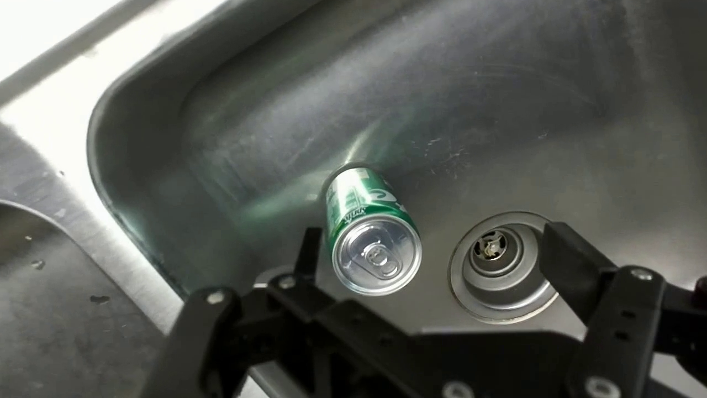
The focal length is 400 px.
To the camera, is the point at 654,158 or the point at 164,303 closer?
the point at 164,303

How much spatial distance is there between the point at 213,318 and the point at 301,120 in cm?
23.2

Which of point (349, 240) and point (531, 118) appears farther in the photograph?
point (531, 118)

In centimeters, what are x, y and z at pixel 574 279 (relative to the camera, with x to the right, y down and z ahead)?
(7.4, 2.9, 13.6)

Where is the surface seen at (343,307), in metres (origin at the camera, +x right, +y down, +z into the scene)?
(-0.003, 0.027, 0.096)

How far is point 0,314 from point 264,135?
27.7 cm

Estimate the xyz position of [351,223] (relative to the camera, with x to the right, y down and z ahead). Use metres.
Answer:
(-0.003, 0.017, 0.237)

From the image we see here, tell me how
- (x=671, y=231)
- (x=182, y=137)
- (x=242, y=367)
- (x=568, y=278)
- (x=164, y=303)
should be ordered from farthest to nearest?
(x=671, y=231), (x=182, y=137), (x=164, y=303), (x=568, y=278), (x=242, y=367)

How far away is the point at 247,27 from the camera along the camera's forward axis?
8.78 inches

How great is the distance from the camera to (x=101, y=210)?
0.198m

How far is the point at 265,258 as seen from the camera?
1.096 ft

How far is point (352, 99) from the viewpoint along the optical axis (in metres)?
0.312

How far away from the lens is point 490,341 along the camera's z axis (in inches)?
3.55

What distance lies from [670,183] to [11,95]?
18.10 inches

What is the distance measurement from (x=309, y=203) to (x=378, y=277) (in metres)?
0.111

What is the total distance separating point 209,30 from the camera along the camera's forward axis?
185 mm

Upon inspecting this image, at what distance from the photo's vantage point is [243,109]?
304mm

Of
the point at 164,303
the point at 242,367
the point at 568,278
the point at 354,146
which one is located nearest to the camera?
the point at 242,367

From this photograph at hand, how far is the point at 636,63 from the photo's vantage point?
31.3 centimetres

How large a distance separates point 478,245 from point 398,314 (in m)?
0.102

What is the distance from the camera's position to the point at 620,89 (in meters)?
0.323

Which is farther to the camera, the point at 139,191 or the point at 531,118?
the point at 531,118

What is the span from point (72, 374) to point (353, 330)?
40.7cm
